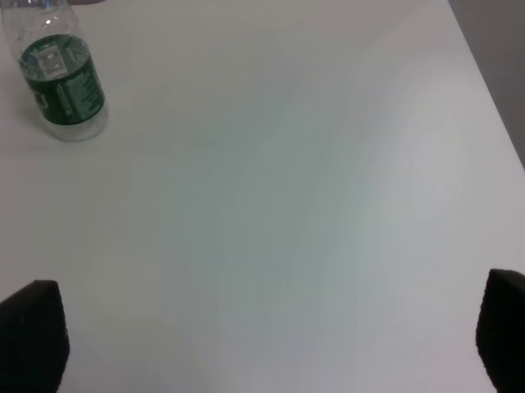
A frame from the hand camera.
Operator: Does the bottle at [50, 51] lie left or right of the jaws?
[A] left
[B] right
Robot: A
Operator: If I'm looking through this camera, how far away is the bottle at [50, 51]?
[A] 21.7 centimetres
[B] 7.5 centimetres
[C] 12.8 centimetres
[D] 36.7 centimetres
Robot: D
